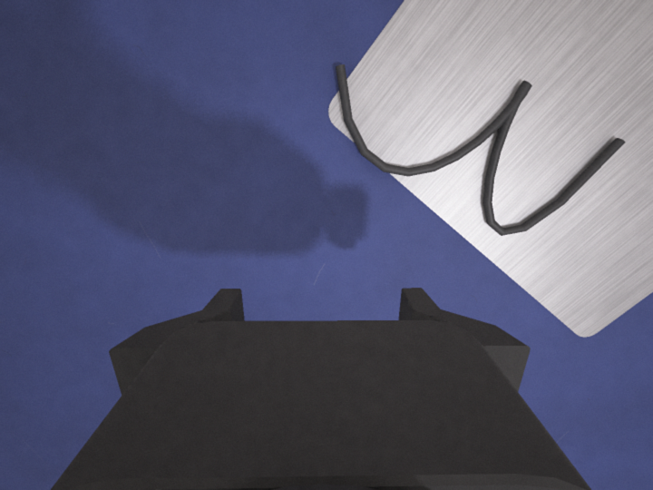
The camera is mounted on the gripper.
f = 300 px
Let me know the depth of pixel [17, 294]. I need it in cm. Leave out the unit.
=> 21.0
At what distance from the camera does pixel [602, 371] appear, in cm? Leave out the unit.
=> 22.2
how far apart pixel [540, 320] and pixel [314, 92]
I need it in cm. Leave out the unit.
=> 20.8
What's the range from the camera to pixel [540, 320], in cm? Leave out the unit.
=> 20.8
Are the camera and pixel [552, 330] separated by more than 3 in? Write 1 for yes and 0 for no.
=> 1
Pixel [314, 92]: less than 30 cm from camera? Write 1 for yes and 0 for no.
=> 1
